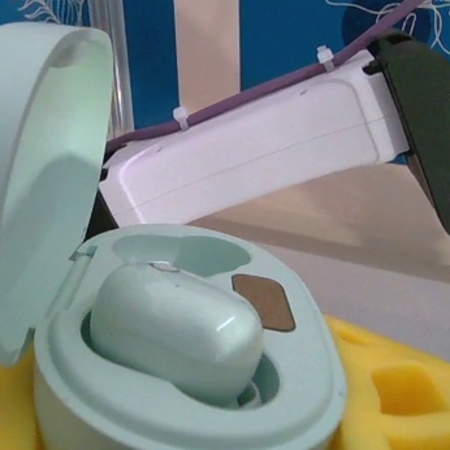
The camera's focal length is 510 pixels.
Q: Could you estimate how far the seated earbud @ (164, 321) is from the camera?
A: 6.0 centimetres
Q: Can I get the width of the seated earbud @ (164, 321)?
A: 1.3 centimetres
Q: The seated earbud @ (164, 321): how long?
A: 2.2 centimetres
